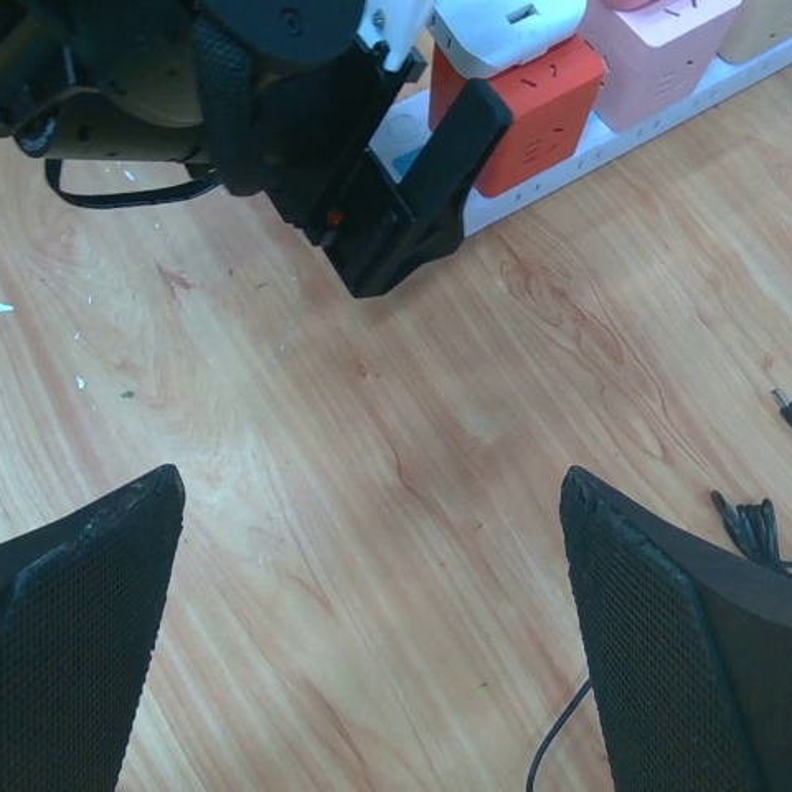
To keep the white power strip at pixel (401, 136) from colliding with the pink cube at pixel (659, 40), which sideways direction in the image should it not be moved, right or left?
Right
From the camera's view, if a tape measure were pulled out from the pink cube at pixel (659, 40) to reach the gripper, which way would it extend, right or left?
Left
